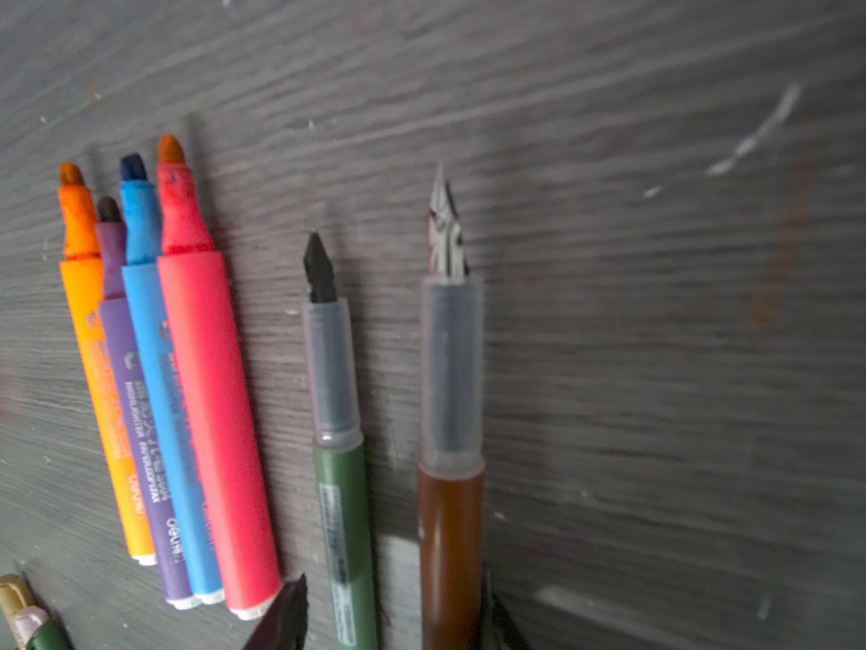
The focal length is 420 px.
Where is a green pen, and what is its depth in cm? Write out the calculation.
Position in the image: (343, 522)
Edge pixels: (317, 483), (368, 477)
Size in pixels = sqrt((368 - 317)**2 + (483 - 477)**2) = 51 px
True size ~ 1.2 cm
Distance = focal length * true size / size in pixels = 420 * 1.2 / 51 = 9.9 cm
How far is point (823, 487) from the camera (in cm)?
6.2
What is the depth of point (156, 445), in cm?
12.8
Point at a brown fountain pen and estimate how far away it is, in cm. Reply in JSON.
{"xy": [451, 535], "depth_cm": 7.8}
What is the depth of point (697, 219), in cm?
6.2
